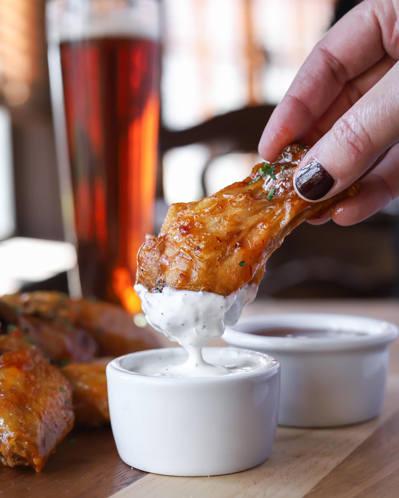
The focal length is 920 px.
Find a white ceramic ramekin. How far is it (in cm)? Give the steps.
Position in the image: (193, 415)
Opposite edges: (109, 412), (276, 418)
Apparent size = √((276 - 109)² + (418 - 412)²) = 167 px
Real size ≈ 6.2 cm
Depth = focal length × real size / apparent size = 920 × 6.2 / 167 = 34.2 cm
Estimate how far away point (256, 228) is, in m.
0.36
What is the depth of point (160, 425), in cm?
34.3
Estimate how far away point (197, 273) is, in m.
0.35
